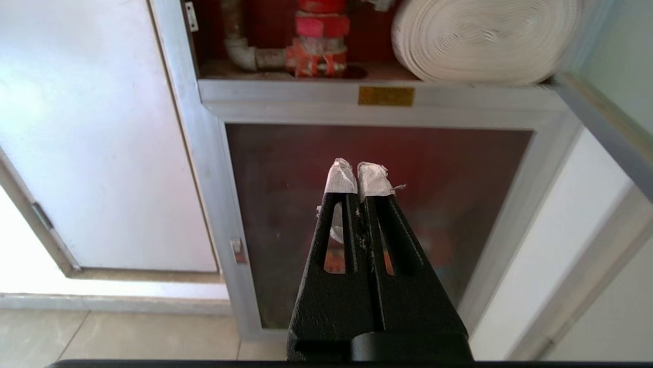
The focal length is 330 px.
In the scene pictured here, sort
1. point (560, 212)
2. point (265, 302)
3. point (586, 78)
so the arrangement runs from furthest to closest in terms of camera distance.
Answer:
point (265, 302) → point (560, 212) → point (586, 78)

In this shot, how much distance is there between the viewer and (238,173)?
0.64 m

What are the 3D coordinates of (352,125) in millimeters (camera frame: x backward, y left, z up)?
(-570, -41, 102)

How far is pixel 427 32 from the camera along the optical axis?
0.51 m

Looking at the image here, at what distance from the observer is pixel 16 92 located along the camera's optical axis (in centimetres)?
79.3

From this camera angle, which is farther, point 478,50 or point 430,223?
point 430,223

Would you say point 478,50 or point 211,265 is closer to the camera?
point 478,50

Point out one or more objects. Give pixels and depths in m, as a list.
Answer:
- open door [602,133]: 0.394 m

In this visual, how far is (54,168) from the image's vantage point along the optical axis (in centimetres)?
93.0

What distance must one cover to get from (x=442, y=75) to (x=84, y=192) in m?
1.04

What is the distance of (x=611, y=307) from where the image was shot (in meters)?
0.55

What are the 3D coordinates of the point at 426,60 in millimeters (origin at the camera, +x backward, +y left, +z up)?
(-533, -159, 201)

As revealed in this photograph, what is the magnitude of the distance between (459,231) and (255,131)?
19.13 inches

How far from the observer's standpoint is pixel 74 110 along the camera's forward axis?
2.681 ft

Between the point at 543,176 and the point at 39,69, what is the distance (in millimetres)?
1114

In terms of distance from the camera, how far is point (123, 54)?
72.8 cm

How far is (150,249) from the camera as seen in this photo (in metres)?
1.13

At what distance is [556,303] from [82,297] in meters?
1.53
